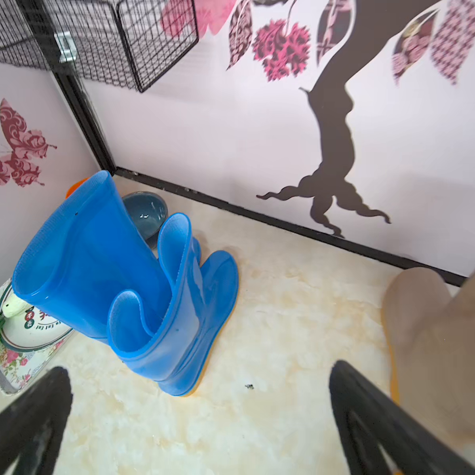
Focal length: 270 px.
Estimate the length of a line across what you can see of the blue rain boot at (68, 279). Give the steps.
Real span ≈ 15.7 cm
Edge pixels: (28, 302), (142, 239)
Span in pixels = √((142 − 28)² + (302 − 239)²) = 130 px
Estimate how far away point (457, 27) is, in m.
0.293
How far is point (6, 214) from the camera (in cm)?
60.0
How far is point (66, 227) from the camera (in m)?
0.278
